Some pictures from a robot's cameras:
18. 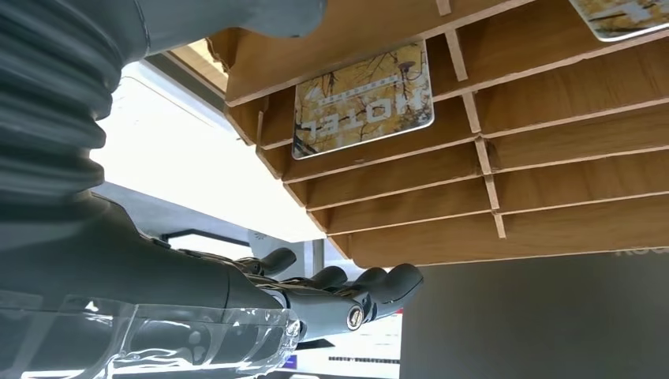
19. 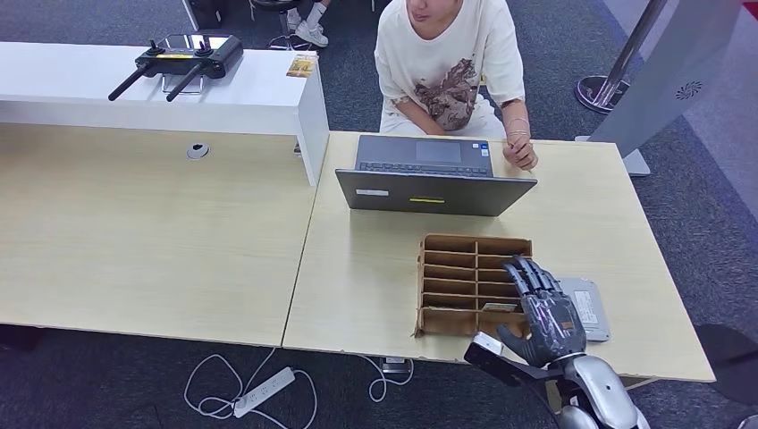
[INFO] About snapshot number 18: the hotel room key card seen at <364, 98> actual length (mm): 53
